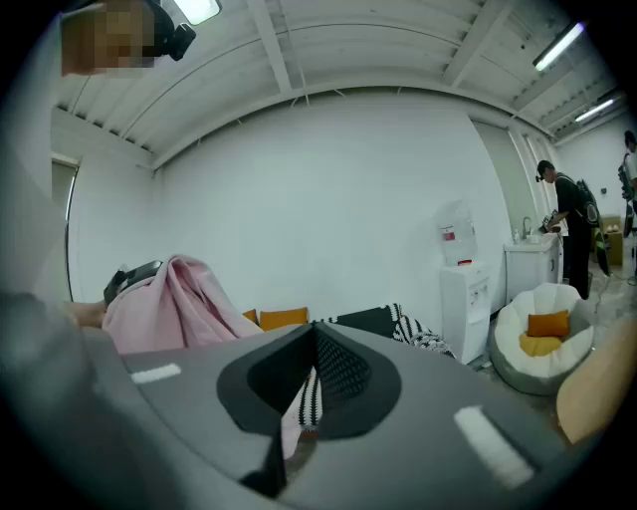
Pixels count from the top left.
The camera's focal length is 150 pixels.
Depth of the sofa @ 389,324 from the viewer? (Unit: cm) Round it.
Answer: Approximately 116 centimeters.
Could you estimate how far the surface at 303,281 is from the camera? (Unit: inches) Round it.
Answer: Approximately 52 inches.
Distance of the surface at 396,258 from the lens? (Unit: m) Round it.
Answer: Approximately 1.23 meters.
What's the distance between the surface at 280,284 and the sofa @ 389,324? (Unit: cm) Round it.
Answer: Approximately 104 centimeters.
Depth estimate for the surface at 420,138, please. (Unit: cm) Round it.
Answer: Approximately 118 centimeters.
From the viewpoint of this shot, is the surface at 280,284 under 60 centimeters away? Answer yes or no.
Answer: No.
